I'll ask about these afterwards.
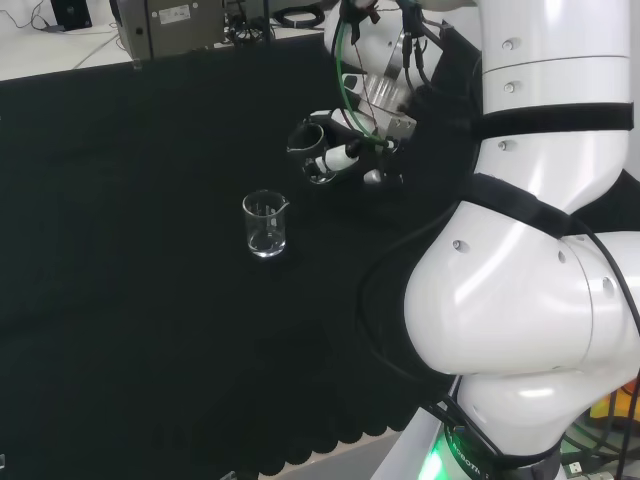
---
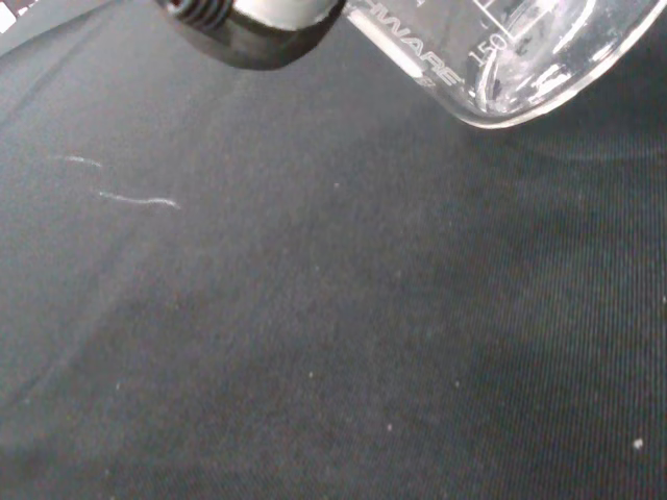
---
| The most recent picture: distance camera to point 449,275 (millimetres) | 137 |
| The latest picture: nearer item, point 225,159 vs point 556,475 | point 556,475 |
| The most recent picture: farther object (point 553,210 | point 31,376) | point 31,376 |
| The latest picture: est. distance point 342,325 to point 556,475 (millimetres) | 57 |
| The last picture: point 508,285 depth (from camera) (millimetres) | 127 |
